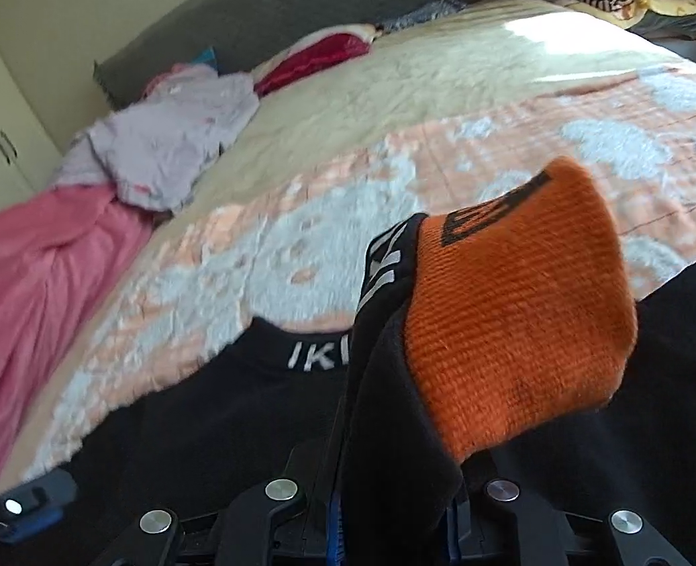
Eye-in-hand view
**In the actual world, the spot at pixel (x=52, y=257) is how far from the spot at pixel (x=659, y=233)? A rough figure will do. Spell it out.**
thirty-two inches

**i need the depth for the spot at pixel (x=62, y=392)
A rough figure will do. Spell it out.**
eighteen inches

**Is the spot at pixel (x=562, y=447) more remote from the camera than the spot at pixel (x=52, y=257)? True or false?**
false

